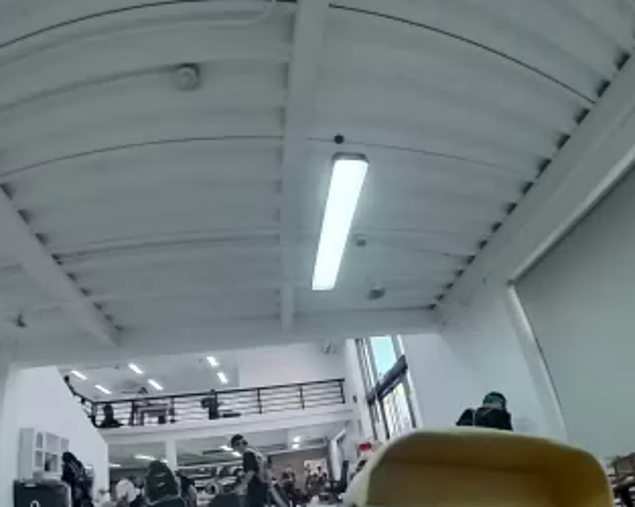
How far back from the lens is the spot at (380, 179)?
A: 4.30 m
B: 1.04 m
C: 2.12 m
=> C: 2.12 m
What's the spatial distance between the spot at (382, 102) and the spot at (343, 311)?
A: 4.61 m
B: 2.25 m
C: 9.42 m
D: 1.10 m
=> B: 2.25 m
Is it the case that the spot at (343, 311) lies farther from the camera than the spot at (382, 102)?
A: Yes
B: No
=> A: Yes
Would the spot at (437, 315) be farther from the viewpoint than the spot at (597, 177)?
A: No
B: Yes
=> B: Yes
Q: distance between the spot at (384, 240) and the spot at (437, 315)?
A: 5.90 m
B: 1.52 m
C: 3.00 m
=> B: 1.52 m
